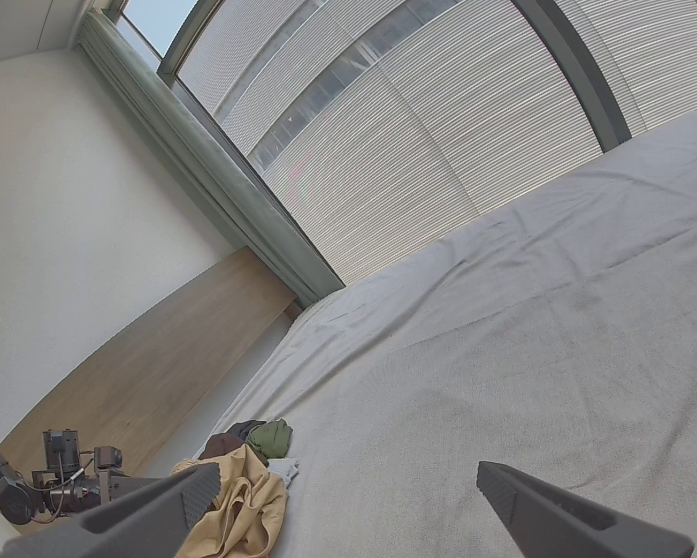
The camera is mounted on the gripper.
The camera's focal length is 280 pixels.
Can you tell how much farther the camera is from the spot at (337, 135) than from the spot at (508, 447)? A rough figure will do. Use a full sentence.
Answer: The camera's distance to the spot at (337, 135) is greater than its distance to the spot at (508, 447) by 95 cm.
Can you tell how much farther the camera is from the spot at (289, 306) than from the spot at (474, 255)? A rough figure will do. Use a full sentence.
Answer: The camera's distance to the spot at (289, 306) is greater than its distance to the spot at (474, 255) by 79 cm.
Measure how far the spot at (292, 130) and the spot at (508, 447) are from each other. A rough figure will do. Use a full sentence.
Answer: The 3D distance between the spot at (292, 130) and the spot at (508, 447) comes to 139 cm.
